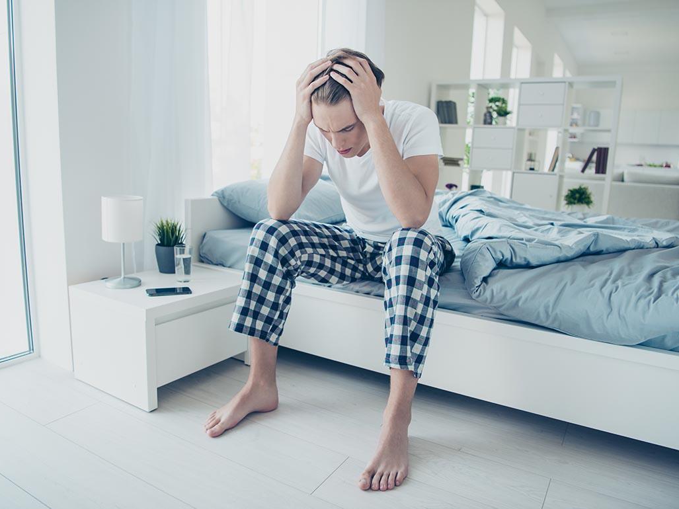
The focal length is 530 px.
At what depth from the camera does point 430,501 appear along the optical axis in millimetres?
1158

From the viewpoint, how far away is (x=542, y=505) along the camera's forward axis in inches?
45.7

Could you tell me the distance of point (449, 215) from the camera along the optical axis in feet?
7.21

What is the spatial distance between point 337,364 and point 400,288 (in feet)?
2.42

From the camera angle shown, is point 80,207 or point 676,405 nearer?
point 676,405

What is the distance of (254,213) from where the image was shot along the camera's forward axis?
205cm

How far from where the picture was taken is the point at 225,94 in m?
2.21

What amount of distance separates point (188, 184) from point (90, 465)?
45.5 inches

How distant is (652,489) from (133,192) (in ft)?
5.92

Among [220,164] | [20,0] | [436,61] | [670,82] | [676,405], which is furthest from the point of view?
[670,82]

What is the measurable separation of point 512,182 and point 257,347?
3.13 meters

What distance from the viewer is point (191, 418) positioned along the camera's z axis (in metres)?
1.49

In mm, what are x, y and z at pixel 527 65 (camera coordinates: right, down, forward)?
(2263, -2266, 6340)

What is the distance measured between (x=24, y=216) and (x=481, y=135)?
3.33 metres

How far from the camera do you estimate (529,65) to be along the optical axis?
6.34 meters

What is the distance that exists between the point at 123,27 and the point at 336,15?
146cm

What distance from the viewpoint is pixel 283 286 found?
1465 millimetres

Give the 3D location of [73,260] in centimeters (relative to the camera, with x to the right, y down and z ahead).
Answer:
(-89, 2, 176)

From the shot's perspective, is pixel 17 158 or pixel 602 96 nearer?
pixel 17 158

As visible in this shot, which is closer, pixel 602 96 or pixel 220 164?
pixel 220 164

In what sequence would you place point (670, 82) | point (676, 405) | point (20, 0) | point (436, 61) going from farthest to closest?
point (670, 82) > point (436, 61) > point (20, 0) > point (676, 405)

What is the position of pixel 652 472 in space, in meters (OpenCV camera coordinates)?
(0.78, 0.54, 1.31)

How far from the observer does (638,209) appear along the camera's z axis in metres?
4.53
